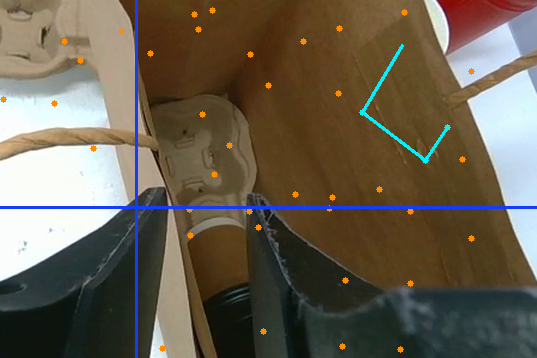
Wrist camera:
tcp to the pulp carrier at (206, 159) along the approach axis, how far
18.6cm.
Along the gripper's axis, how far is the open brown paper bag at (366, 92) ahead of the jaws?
8.1cm.
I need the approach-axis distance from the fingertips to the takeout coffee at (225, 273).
7.1cm.
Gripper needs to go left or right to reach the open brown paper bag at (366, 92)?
Right.
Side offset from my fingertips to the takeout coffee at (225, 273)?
Right: 0.8cm.
